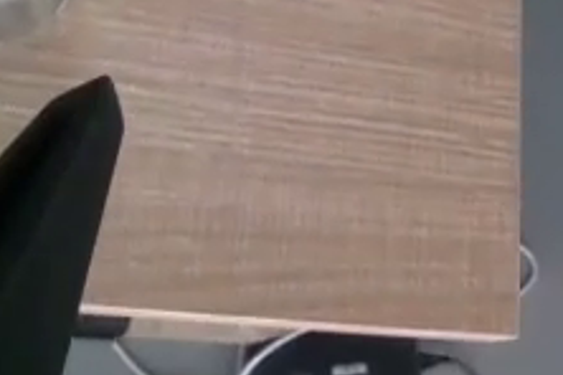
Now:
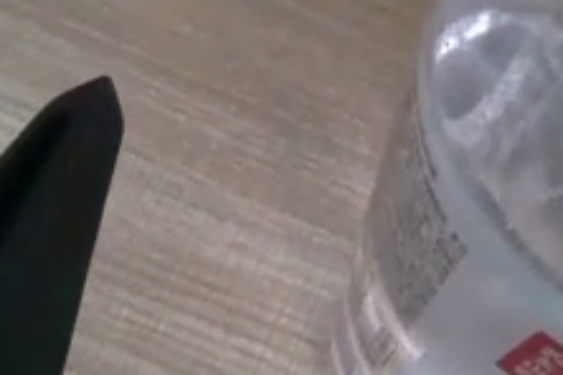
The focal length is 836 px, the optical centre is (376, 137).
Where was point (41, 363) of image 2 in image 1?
on the gripper
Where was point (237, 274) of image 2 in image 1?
out of view
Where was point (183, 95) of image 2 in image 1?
out of view
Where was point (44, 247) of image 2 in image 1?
on the gripper
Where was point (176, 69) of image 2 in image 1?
out of view
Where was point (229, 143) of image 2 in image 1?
out of view
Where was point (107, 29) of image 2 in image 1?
out of view
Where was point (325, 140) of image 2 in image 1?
out of view
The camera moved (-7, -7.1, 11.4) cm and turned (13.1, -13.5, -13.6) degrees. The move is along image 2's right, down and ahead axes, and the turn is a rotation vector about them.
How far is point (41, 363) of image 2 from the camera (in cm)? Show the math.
Same point in image 1: it moves with the camera, so can't triangulate
Estimated depth ≈ 9.1 cm
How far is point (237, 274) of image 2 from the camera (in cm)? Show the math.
Same point in image 1: out of view, so can't triangulate
Estimated depth ≈ 21.7 cm
